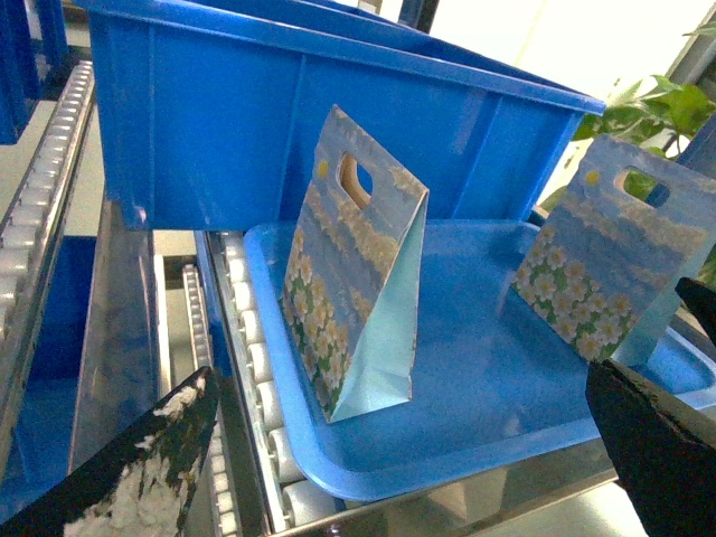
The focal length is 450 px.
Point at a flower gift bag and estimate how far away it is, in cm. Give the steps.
Position in the image: (337, 281)
Edge pixels: (340, 420), (365, 132)
Apparent size = √((365 - 340)² + (420 - 132)²) = 289 px
Actual size ≈ 16.7 cm
Distance from the camera = focal length · actual size / apparent size = 450 · 16.7 / 289 = 26.0 cm
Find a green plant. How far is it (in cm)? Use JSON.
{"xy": [660, 106], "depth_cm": 106.8}
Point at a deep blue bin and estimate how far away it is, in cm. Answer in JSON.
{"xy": [281, 124], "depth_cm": 35.5}
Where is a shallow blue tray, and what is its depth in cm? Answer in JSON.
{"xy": [492, 449], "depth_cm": 24.2}
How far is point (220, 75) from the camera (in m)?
0.314
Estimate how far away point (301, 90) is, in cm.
34.3
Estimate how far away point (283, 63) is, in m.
0.325
